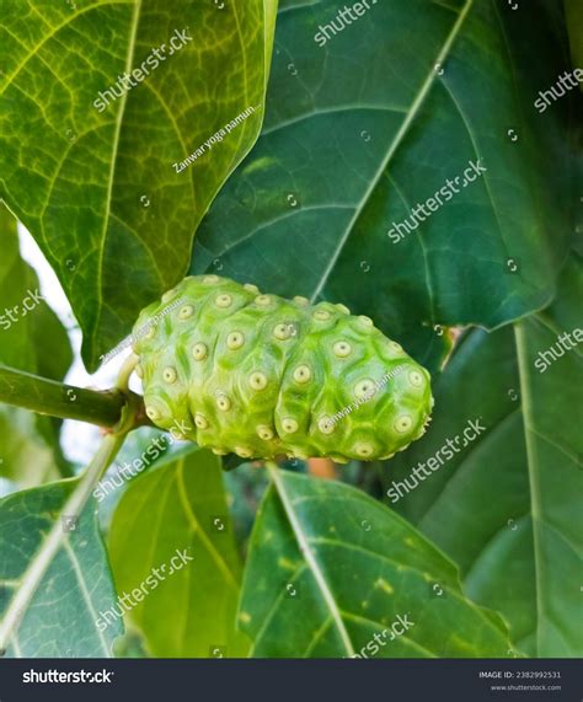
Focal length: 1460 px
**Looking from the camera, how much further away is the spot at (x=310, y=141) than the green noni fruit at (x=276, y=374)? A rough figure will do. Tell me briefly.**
Around 58 millimeters deeper.

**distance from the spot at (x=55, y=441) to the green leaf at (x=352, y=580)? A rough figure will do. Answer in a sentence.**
My estimate is 118 millimeters.

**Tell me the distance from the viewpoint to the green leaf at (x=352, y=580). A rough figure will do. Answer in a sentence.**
It's about 478 millimeters away.

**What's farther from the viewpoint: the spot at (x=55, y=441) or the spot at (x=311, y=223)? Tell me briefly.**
Probably the spot at (x=55, y=441).

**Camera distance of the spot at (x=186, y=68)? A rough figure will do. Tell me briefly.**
About 406 millimeters from the camera.

